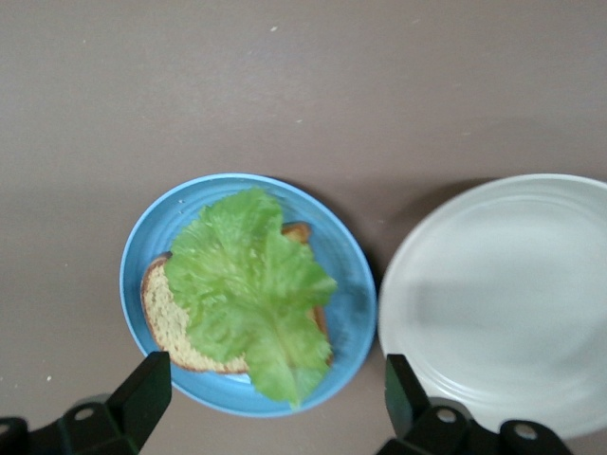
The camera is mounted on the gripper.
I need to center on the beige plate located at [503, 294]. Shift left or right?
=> Right.
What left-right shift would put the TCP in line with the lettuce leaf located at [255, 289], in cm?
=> 2.3 cm left.
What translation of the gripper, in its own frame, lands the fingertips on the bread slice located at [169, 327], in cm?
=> 9.1 cm left, then 2.7 cm down, then 11.0 cm forward.
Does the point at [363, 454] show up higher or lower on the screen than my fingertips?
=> Lower.
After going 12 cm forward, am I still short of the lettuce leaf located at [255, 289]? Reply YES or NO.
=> NO.
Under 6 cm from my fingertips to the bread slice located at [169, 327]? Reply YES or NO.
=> NO.
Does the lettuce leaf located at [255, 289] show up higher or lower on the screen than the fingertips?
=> Higher.
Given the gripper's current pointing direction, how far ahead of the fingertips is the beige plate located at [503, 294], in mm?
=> 97 mm.
